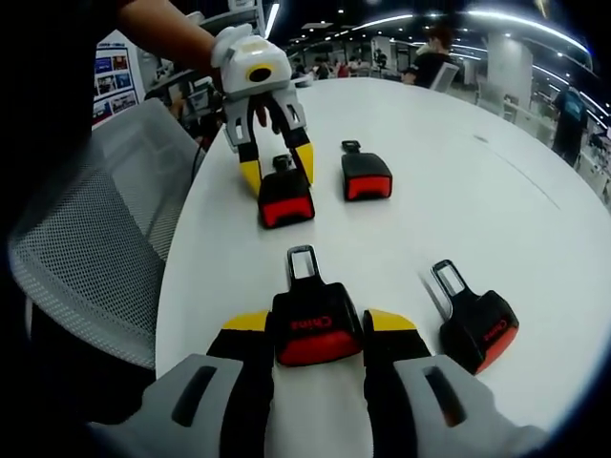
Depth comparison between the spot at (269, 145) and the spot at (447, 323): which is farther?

The spot at (269, 145).

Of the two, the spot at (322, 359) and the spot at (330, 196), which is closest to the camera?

The spot at (322, 359).

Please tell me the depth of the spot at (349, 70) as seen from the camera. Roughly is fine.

About 4148 millimetres.

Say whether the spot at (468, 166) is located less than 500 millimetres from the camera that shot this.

Yes.

